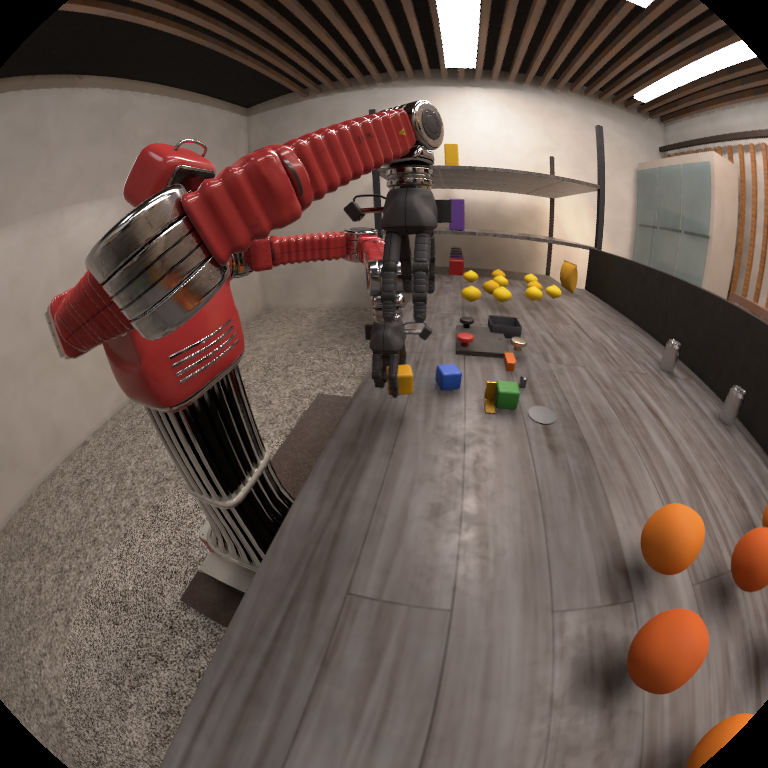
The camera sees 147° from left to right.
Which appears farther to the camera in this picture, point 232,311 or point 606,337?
point 606,337

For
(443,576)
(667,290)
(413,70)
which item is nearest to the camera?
(443,576)

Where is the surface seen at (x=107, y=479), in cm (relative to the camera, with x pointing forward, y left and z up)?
(140.1, 195.9, -67.7)

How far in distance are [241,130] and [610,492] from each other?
5.40m

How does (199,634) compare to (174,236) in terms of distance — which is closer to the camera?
(174,236)

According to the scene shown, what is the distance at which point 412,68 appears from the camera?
7.508 feet

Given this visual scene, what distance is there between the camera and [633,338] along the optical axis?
3.475ft

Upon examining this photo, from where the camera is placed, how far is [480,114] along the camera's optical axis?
2.53 meters

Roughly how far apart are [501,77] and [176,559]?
5462mm

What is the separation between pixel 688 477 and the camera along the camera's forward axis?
39.2 cm

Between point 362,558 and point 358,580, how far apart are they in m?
0.04

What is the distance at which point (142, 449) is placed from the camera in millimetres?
1700

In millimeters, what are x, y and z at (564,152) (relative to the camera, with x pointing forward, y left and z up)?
(2498, -2289, 2936)

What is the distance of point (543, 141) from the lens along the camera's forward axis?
250.7cm

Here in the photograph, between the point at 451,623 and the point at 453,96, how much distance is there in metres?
4.56

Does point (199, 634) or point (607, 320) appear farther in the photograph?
point (607, 320)

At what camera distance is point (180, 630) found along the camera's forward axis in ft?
2.39

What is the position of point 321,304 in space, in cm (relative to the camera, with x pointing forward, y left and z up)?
(441.6, 95.8, 121.8)

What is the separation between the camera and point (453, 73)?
226.0 cm

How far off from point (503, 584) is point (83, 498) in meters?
2.48

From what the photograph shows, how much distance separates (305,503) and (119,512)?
5.713ft

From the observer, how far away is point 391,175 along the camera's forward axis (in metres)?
0.31

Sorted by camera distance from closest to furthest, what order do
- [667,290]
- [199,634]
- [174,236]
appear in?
[174,236], [199,634], [667,290]
